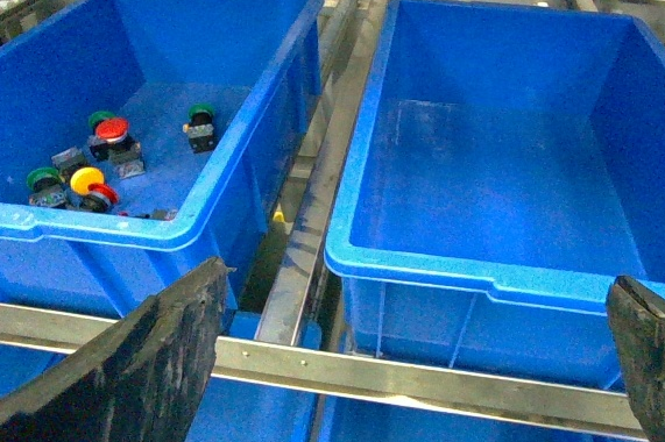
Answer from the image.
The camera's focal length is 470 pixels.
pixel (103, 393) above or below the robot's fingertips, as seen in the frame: Below.
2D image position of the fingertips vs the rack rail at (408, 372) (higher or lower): Higher.
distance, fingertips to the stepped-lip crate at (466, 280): 22.4 centimeters.
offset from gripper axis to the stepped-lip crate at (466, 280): 5.5 centimeters to the right; 14.8 centimeters down.
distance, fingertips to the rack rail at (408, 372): 33.8 centimeters.
